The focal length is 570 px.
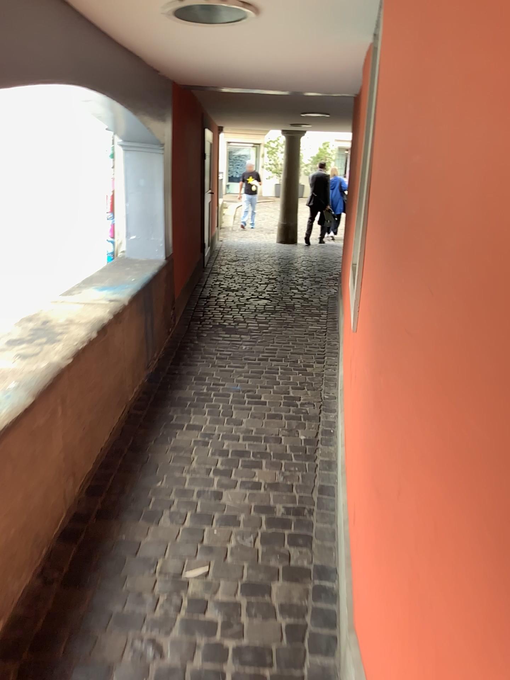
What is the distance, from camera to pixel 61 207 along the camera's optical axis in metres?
4.62

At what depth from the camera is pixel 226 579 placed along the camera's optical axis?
1.91m

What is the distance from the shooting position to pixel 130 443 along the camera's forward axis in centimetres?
284

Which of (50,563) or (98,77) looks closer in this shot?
(50,563)

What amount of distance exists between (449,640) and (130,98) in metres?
3.10

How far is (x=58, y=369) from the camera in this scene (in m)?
2.14

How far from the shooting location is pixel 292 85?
431 cm

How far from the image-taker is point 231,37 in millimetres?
2656

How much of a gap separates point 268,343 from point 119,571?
2769mm

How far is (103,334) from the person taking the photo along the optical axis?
269cm

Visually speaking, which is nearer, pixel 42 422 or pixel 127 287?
pixel 42 422

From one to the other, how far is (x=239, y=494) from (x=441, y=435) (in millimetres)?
1693

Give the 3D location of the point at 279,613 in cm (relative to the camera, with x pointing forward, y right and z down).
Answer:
(177, 8, 88)

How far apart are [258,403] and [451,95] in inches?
106

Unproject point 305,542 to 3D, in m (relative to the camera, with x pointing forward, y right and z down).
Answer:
(2.12, 0.19, 0.78)

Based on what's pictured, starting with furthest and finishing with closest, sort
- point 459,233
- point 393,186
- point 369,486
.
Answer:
point 369,486, point 393,186, point 459,233

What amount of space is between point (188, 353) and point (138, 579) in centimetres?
248

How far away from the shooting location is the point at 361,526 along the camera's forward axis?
1529 mm

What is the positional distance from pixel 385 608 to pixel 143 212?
370 cm

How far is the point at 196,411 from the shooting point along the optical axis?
10.7 ft

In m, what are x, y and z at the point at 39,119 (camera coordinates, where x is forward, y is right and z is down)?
(4.42, -1.67, -1.67)

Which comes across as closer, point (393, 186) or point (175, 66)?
point (393, 186)

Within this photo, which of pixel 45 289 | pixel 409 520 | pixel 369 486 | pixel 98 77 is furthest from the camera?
pixel 45 289
